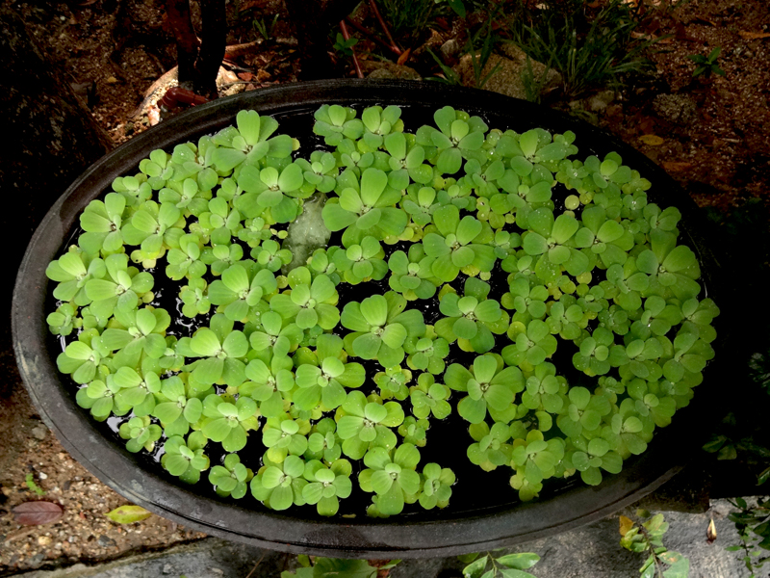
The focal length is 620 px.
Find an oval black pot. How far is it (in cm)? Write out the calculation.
Position in the image: (339, 528)
Edge pixels: (12, 316), (709, 388)
Size in the image = √((709 - 12)² + (388 - 316)²) = 701 px
Physical size ≈ 65.9 cm
Distance = focal length × physical size / size in the image = 620 × 65.9 / 701 = 58.3 cm
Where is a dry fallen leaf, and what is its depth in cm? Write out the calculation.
Position in the image: (37, 512)
Edge pixels: (13, 514), (63, 512)
Size in the image = √((63 - 13)² + (514 - 512)²) = 50 px
Physical size ≈ 6.2 cm
Distance = focal length × physical size / size in the image = 620 × 6.2 / 50 = 76.9 cm
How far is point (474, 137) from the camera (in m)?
0.64
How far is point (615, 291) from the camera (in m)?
0.62
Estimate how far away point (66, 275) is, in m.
0.61
